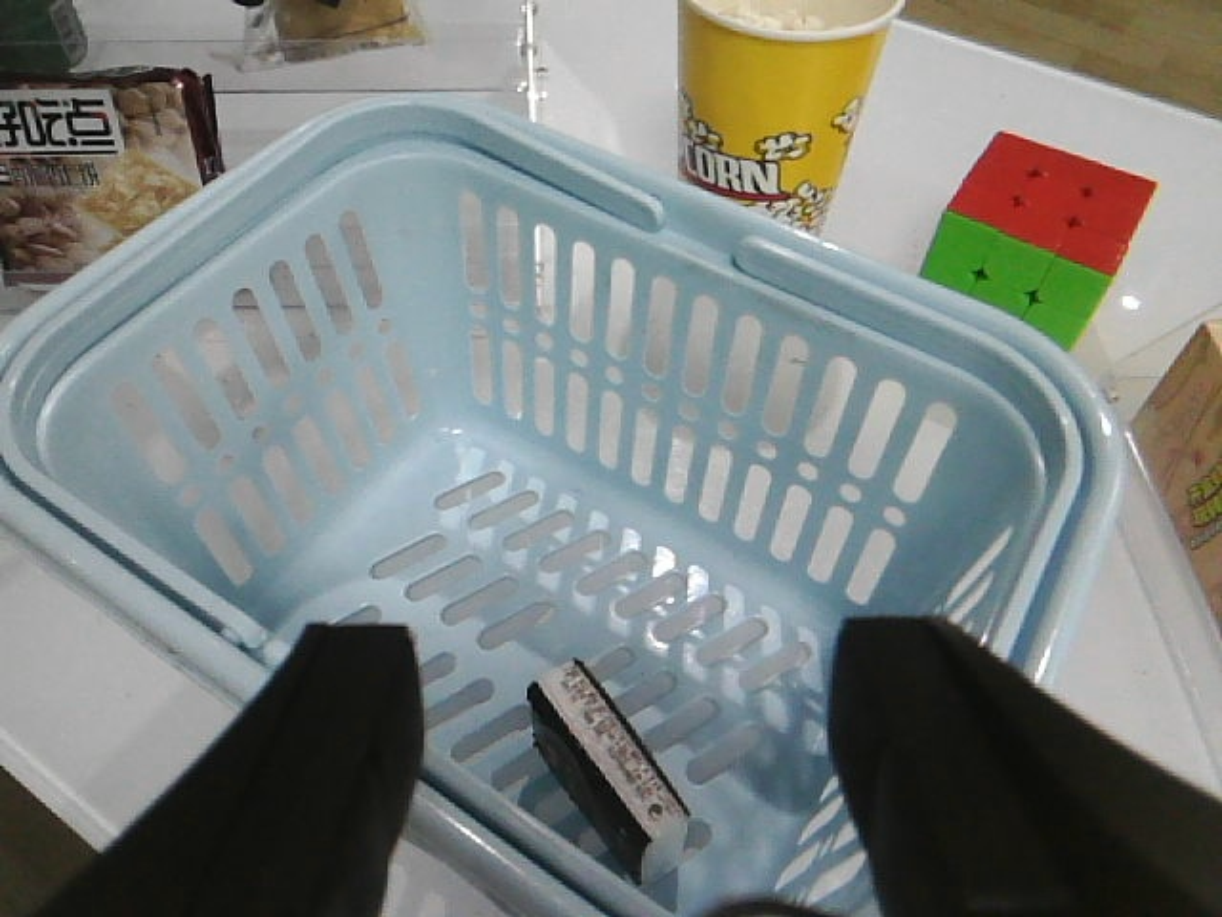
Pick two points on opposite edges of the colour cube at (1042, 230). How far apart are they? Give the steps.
True size ≈ 8.7 cm
Edges: (958, 188), (1117, 268)
Size in pixels = √((1117 - 958)² + (268 - 188)²) = 178 px
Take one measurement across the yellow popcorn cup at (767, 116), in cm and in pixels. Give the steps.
True size ≈ 9.2 cm
Edges: (680, 116), (858, 116)
Size in pixels = 858 - 680 = 178 px
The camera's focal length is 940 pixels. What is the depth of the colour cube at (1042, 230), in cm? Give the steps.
Distance = focal length × true size / size in pixels = 940 × 8.7 / 178 = 45.9 cm
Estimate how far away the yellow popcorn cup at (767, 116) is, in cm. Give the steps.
Distance = focal length × true size / size in pixels = 940 × 9.2 / 178 = 48.6 cm
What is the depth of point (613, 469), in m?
0.460
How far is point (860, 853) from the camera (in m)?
0.297
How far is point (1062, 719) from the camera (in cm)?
8.7
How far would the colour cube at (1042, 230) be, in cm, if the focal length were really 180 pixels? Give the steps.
Distance = focal length × true size / size in pixels = 180 × 8.7 / 178 = 8.8 cm
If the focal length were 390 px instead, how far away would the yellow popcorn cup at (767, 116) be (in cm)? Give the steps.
Distance = focal length × true size / size in pixels = 390 × 9.2 / 178 = 20.2 cm
